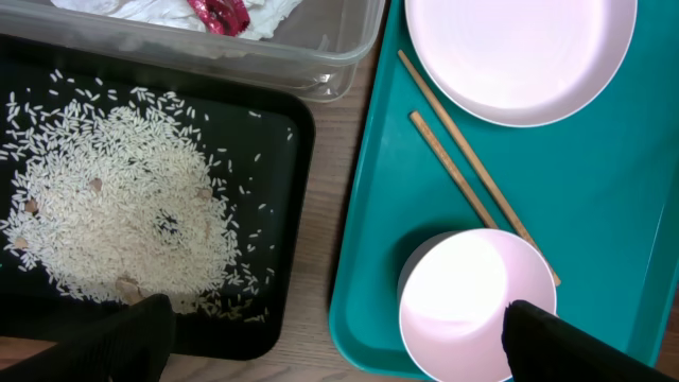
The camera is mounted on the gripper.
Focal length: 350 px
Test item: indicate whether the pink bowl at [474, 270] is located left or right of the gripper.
right
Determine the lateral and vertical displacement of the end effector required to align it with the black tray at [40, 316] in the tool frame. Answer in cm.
22 to the left and 12 down
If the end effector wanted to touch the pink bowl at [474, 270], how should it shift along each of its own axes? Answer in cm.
11 to the right, 11 down and 16 forward
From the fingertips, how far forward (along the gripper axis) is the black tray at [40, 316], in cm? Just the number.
11
